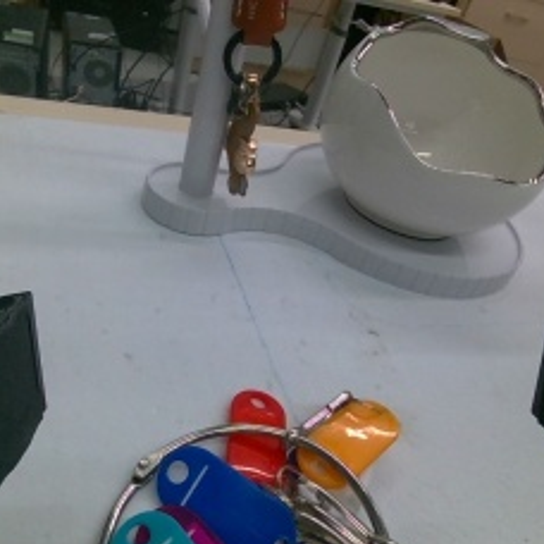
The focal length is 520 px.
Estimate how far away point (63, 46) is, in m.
1.507
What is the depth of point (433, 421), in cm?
22.2
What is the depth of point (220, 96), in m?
0.262
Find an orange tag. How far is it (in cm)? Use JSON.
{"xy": [356, 435], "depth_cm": 19.1}
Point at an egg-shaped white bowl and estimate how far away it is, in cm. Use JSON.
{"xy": [442, 137], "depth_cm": 35.4}
